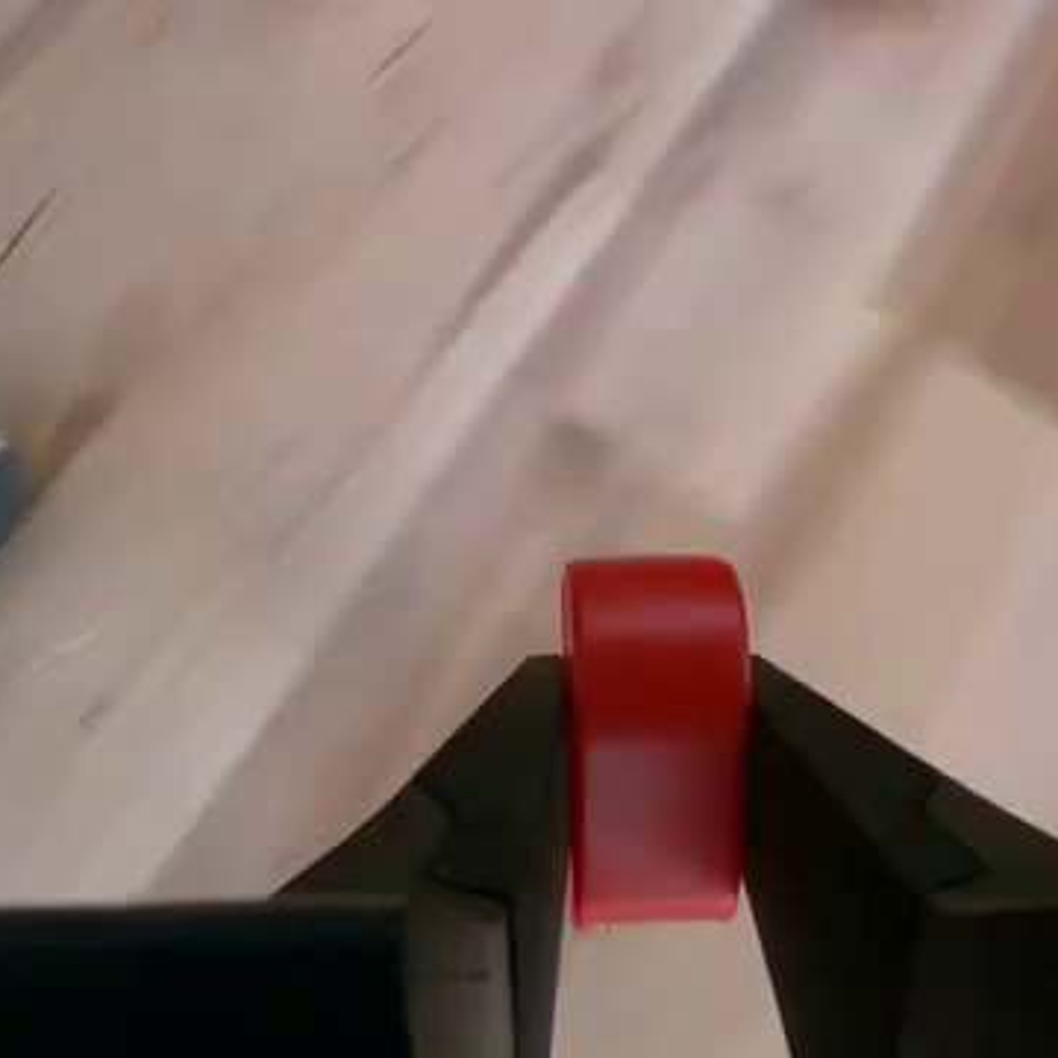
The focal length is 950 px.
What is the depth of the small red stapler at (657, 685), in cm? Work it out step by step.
Actual size ≈ 3.8 cm
Edges: (654, 556), (665, 920)
Size in pixels = √((665 − 654)² + (920 − 556)²) = 364 px
Depth = focal length × actual size ÷ size in pixels = 950 × 3.8 ÷ 364 = 9.9 cm
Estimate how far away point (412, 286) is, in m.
0.155
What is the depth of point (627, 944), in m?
0.140
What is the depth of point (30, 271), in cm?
14.4
